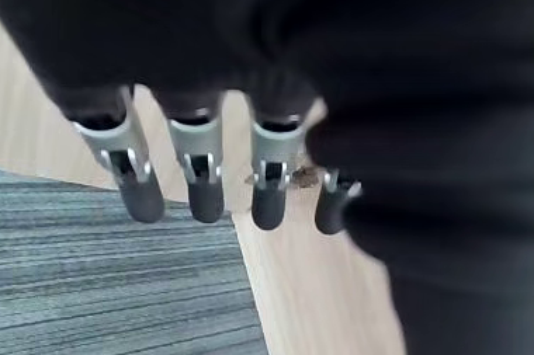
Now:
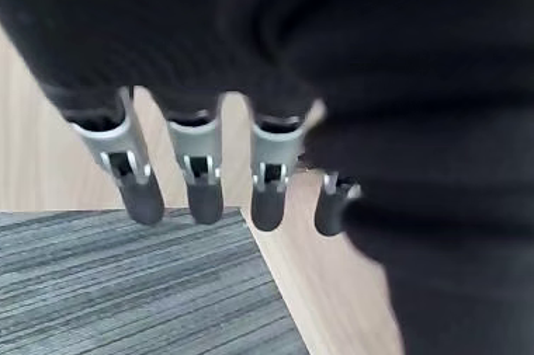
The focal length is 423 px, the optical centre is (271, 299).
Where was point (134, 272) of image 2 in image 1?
[113, 253]
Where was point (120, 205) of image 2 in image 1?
[114, 190]
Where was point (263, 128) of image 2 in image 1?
on the gripper
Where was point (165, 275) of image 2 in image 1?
[143, 262]
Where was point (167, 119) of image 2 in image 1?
on the gripper
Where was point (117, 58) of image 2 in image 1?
on the gripper
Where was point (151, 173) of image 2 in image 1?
on the gripper
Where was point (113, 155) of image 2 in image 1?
on the gripper
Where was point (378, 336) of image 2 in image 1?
out of view
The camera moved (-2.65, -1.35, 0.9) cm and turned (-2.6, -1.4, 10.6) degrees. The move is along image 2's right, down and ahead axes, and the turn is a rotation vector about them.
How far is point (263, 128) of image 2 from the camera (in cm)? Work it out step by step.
In image 1: it moves with the camera, so can't triangulate
Estimated depth ~ 11.4 cm
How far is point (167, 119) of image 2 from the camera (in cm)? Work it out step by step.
In image 1: it moves with the camera, so can't triangulate
Estimated depth ~ 12.0 cm
